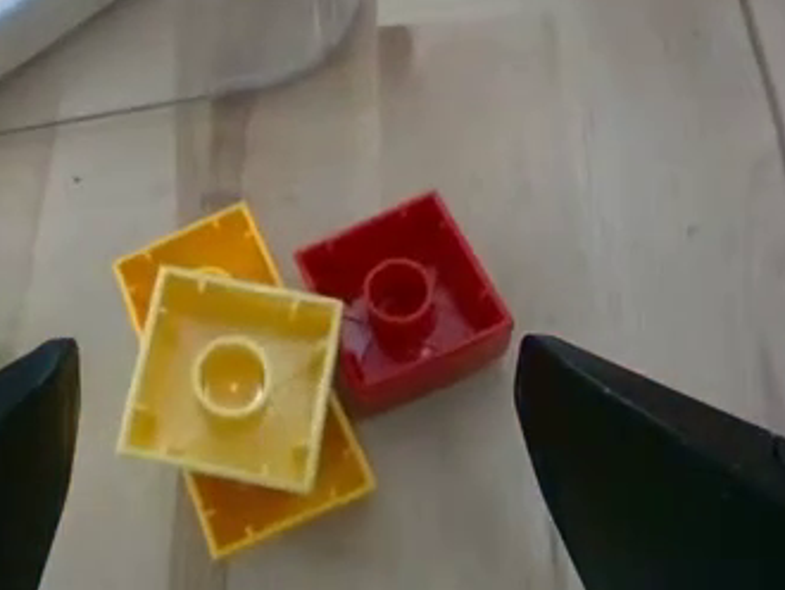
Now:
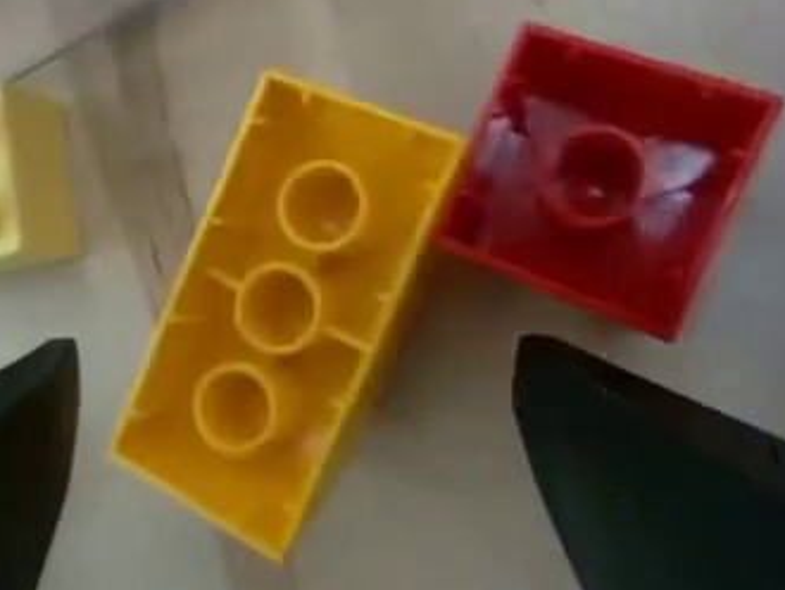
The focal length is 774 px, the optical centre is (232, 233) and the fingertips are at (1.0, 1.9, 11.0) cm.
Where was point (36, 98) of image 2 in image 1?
[151, 122]
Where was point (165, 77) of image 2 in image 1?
[247, 142]
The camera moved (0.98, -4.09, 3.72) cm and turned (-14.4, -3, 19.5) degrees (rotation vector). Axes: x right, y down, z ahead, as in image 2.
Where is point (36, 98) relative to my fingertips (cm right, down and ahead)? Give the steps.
In image 1: (151, 122)
Lens distortion: small
Without the rotation = (151, 122) rotated by (14.4, 3, -19.5) degrees = (119, -54)
Disparity in y = -54 - 98 = -152 px
Pixels from centre = -54 - 233 = -287 px
Depth = (focal length * move down - pixels from centre * move ahead) / disparity = (774 * (-4.09) - (-287) * 3.72) / (-152) = (-3165.66 - (-1067.64)) / (-152) = -2098.02 / (-152) = 13.8 cm
Right of the camera = (x - centre x) * depth / focal length = (36 - 232) * 13.8 / 774 = -3.5 cm
Down from the camera = (y - centre y) * depth / focal length = (98 - 233) * 13.8 / 774 = -2.4 cm
Offset = (right, down, depth) - fingertips = (-3.5, -2.4, 13.8) - (1.0, 1.9, 11.0) = (-4.5, -4.3, 2.8) cm
Would closing now pinch that exact spot? no
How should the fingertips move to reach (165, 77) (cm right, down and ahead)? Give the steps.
In image 1: (247, 142)
Lens distortion: small
Without the rotation = (247, 142) rotated by (14.4, 3, -19.5) degrees = (222, -69)
Disparity in y = -69 - 77 = -146 px
Pixels from centre = -69 - 233 = -302 px
Depth = (focal length * move down - pixels from centre * move ahead) / disparity = (774 * (-4.09) - (-302) * 3.72) / (-146) = (-3165.66 - (-1123.44)) / (-146) = -2042.22 / (-146) = 14.0 cm
Right of the camera = (x - centre x) * depth / focal length = (165 - 232) * 14.0 / 774 = -1.2 cm
Down from the camera = (y - centre y) * depth / focal length = (77 - 233) * 14.0 / 774 = -2.8 cm
Offset = (right, down, depth) - fingertips = (-1.2, -2.8, 14.0) - (1.0, 1.9, 11.0) = (-2.2, -4.7, 3.0) cm
Would closing now pinch that exact spot? no
